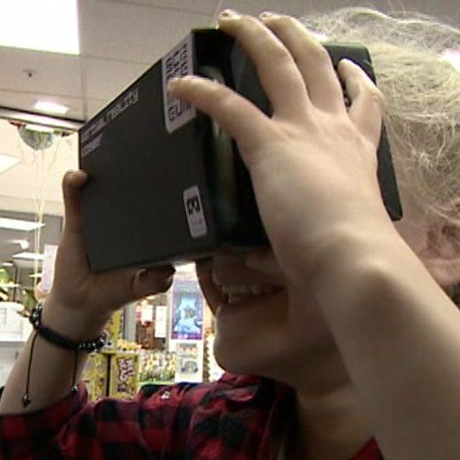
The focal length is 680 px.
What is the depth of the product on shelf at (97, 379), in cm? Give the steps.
Opposite edges: (96, 352), (95, 400)
Actual size ≈ 18.4 cm
Size in pixels = √((96 − 95)² + (400 − 352)²) = 48 px
Distance from the camera = focal length × actual size ÷ size in pixels = 680 × 18.4 ÷ 48 = 260.7 cm
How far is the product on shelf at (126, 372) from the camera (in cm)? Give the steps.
Opposite edges: (124, 352), (125, 396)
Actual size ≈ 17.2 cm
Size in pixels = √((125 − 124)² + (396 − 352)²) = 44 px
Distance from the camera = focal length × actual size ÷ size in pixels = 680 × 17.2 ÷ 44 = 265.8 cm
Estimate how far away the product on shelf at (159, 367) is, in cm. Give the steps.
Opposite edges: (138, 367), (176, 367)
Actual size ≈ 16.2 cm
Size in pixels = 176 − 138 = 38 px
Distance from the camera = focal length × actual size ÷ size in pixels = 680 × 16.2 ÷ 38 = 289.9 cm
